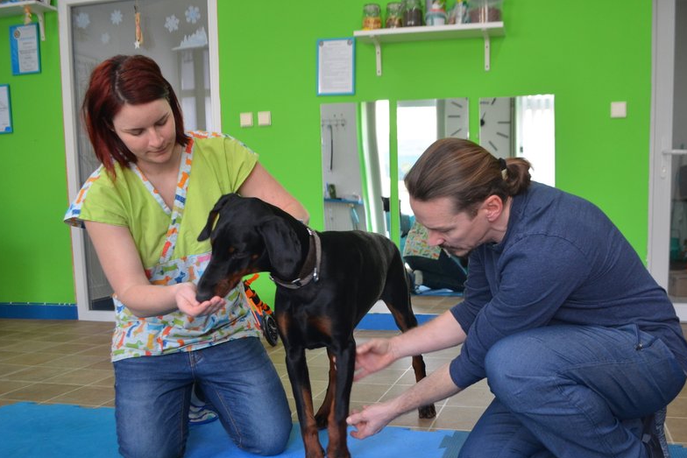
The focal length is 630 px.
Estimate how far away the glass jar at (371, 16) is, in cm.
429.7
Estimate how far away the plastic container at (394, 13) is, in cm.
425.4
